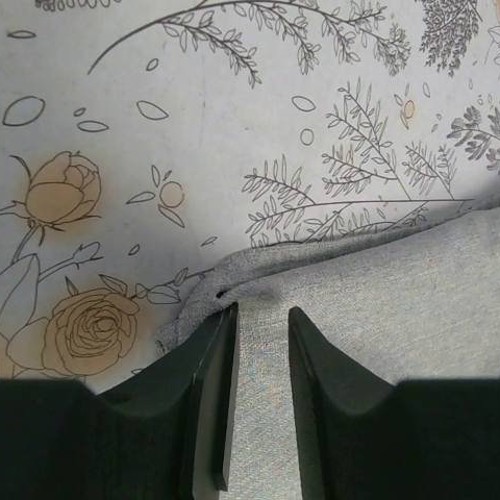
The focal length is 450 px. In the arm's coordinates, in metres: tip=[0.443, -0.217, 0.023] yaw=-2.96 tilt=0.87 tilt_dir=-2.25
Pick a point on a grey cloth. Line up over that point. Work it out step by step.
Grey cloth: pixel (411, 299)
Going straight down, the gripper lands at: (241, 302)
Error right in the picture ≈ 0.102 m
Error up in the picture ≈ -0.028 m
Picture right, in the arm's axes = (cos(yaw), sin(yaw)) = (cos(-2.96), sin(-2.96)) = (-0.984, -0.181)
Picture up, in the arm's axes = (-sin(yaw), cos(yaw)) = (0.181, -0.984)
Move = error right * picture right + error up * picture up = 0.102 * (-0.984, -0.181) + (-0.028) * (0.181, -0.984) = (-0.105, 0.009) m
New position = tip + move = (0.443, -0.217) + (-0.105, 0.009) = (0.338, -0.208) m
Length of the move = sqrt((-0.105)^2 + 0.009^2) = 0.105 m
Lined up already (within 0.02 m)? 0.105 >= 0.02, so no
